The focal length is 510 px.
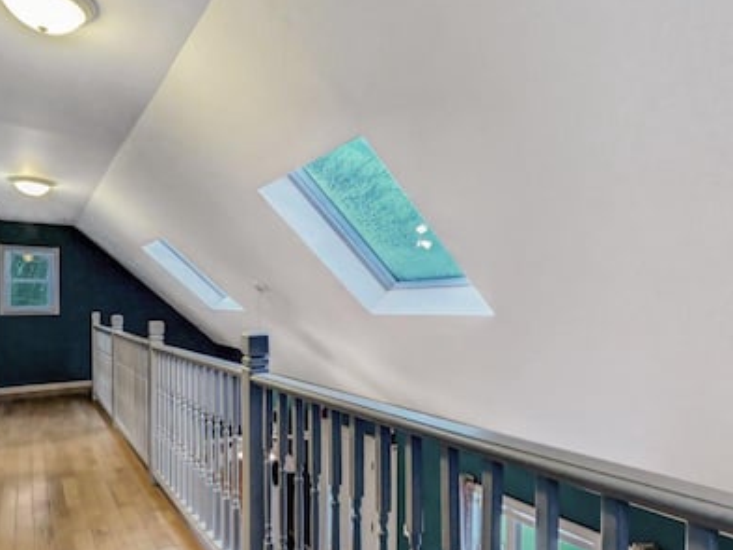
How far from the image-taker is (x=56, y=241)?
7659mm

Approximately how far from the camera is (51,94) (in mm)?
3068

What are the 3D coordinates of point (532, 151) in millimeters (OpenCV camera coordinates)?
(553, -404, 1655)

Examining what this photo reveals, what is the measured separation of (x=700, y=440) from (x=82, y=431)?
4980mm

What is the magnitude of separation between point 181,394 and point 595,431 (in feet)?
6.96

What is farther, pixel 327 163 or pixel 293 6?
pixel 327 163

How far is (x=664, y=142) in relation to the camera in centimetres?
134

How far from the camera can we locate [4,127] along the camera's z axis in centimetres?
364

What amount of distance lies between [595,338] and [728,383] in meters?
0.49

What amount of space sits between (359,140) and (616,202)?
131cm

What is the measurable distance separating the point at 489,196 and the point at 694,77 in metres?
0.82

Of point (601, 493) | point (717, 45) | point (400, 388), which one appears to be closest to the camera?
point (601, 493)

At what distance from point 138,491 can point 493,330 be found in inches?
94.4

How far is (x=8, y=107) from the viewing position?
3.30m

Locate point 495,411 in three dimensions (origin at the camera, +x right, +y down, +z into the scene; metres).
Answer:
(0.77, 0.81, 2.93)

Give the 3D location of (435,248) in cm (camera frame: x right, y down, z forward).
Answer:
(40, -14, 287)

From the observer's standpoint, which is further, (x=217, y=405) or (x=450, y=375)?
(x=450, y=375)

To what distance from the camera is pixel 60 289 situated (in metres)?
7.63

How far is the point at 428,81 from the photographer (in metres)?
1.73

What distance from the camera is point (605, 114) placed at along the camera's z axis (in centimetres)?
140

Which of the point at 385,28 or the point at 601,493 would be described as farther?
the point at 385,28

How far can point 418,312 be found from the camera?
3082mm

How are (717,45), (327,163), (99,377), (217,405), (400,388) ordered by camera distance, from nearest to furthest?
(717,45)
(217,405)
(327,163)
(400,388)
(99,377)
